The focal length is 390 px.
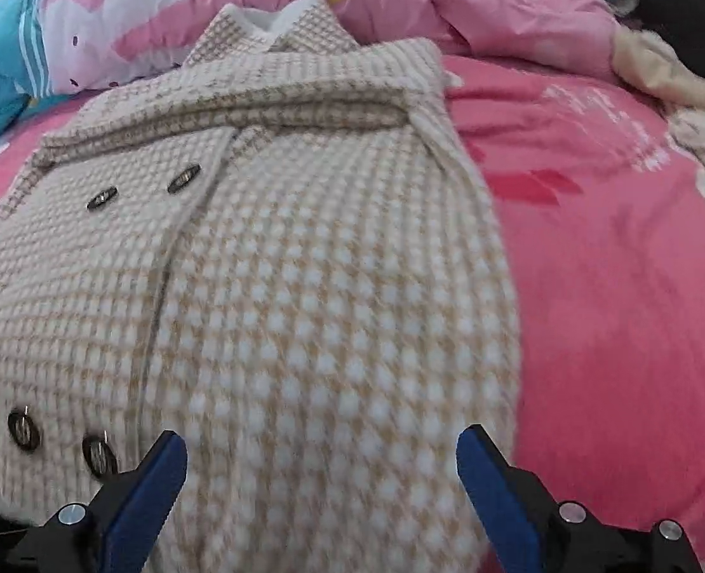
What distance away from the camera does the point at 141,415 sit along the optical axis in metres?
0.148

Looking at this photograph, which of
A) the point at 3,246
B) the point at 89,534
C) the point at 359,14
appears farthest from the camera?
the point at 359,14

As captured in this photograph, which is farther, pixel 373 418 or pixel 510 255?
pixel 510 255

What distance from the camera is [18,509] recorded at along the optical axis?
149mm

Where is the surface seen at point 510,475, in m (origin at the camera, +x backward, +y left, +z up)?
(-0.081, -0.039, -0.044)

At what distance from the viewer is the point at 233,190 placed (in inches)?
8.95

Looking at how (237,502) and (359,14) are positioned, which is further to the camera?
(359,14)

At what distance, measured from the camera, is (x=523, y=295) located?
0.180 meters

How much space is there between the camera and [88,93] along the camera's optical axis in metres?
0.587

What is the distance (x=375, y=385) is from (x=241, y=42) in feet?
1.645

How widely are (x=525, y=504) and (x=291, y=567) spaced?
0.407ft

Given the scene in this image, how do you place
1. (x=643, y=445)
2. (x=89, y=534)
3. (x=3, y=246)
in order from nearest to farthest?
(x=89, y=534)
(x=643, y=445)
(x=3, y=246)

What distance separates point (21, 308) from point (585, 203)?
1.237 feet

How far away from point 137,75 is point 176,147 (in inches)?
18.32

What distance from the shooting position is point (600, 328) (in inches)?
6.41

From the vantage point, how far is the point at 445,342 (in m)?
0.157

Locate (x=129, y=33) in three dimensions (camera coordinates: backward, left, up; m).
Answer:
(-0.451, 0.336, 0.420)

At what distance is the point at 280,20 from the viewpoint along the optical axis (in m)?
0.452

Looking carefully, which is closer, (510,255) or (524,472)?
(524,472)

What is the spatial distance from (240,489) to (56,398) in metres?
0.109

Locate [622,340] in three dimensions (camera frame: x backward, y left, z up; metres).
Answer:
(-0.157, -0.134, -0.022)

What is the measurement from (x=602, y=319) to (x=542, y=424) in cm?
6.7

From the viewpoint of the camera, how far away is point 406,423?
0.476 ft
